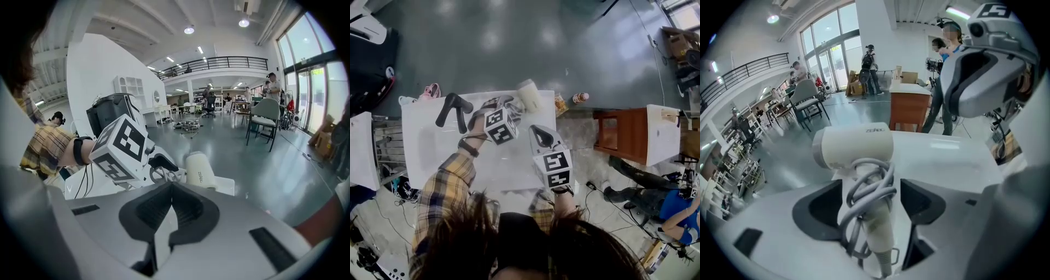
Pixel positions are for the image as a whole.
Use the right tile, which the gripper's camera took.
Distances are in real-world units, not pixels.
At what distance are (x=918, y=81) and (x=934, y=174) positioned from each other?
3279mm

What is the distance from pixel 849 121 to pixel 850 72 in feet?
7.518

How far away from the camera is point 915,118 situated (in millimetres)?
833

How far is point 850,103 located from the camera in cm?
199.8

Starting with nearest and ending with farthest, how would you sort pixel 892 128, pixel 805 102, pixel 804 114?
pixel 892 128, pixel 805 102, pixel 804 114

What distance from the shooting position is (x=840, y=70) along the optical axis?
9.844 ft

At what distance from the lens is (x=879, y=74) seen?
2.393m

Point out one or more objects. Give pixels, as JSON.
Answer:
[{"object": "hair dryer", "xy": [857, 148]}, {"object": "cord", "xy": [867, 186]}]

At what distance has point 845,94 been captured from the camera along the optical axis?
9.234 ft

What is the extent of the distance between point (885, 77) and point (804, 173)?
10.737 feet

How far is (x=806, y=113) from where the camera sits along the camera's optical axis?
1.405 metres

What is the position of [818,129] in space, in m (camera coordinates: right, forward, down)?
(-0.947, 1.245, -0.178)

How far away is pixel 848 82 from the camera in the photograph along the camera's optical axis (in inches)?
98.46

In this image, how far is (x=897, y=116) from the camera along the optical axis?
2.857 ft

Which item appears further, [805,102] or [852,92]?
[852,92]

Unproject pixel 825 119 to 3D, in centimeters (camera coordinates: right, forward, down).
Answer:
(-97.6, 149.8, -41.0)

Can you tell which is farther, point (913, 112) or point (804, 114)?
point (804, 114)

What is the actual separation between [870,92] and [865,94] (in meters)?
0.174
